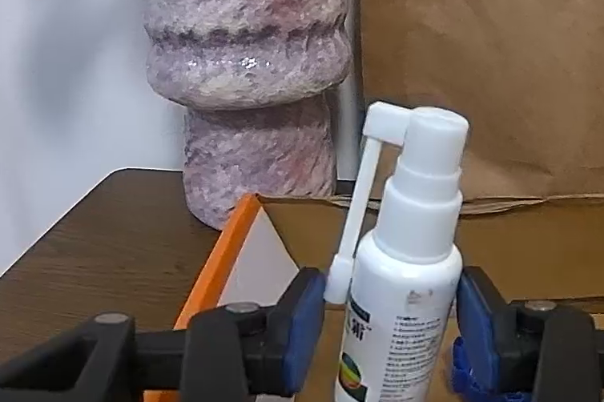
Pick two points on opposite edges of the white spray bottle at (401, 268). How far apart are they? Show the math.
True size ≈ 2.6 cm
Opposite edges: (353, 263), (460, 276)
Apparent size = √((460 - 353)² + (276 - 263)²) = 108 px
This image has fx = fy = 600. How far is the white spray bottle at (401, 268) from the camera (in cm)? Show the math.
Depth = focal length · true size / apparent size = 600 · 2.6 / 108 = 14.4 cm
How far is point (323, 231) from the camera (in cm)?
29.9
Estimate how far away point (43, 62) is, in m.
0.486
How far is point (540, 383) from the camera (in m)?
0.077
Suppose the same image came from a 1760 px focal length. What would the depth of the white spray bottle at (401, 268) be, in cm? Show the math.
Depth = focal length · true size / apparent size = 1760 · 2.6 / 108 = 42.4 cm
